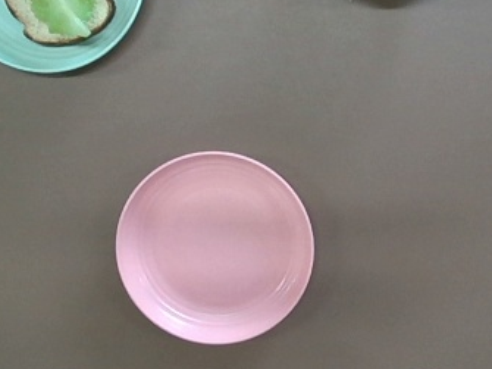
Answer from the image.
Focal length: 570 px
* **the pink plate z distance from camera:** 0.593 meters
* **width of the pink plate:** 0.198 meters
